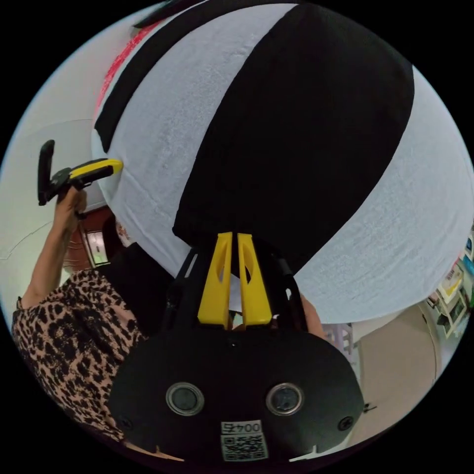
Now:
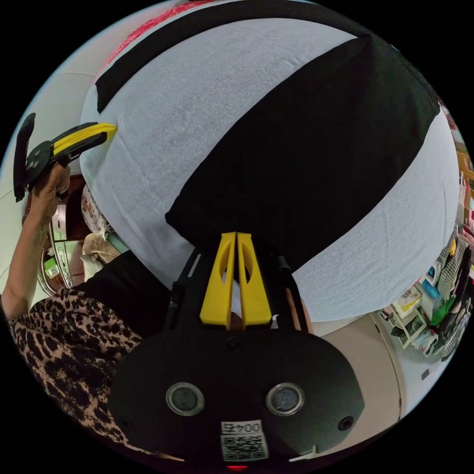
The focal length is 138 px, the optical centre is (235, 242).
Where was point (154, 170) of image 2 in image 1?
[158, 192]
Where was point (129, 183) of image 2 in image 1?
[143, 207]
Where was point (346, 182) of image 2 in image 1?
[337, 153]
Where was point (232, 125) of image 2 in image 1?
[203, 136]
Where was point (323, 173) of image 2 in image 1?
[305, 150]
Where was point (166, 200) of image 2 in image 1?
[172, 216]
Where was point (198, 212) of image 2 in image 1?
[197, 221]
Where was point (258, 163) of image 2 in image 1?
[235, 163]
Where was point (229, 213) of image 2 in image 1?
[222, 217]
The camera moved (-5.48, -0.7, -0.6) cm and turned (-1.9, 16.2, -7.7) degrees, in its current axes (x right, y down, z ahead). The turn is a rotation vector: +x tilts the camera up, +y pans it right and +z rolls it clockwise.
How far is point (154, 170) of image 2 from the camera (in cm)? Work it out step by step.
Same point in image 1: (158, 192)
Lens distortion: too large to triangulate
Depth by eye ≈ 17.0 cm
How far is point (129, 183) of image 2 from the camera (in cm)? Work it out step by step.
Same point in image 1: (143, 207)
Lens distortion: too large to triangulate
Depth by eye ≈ 18.6 cm
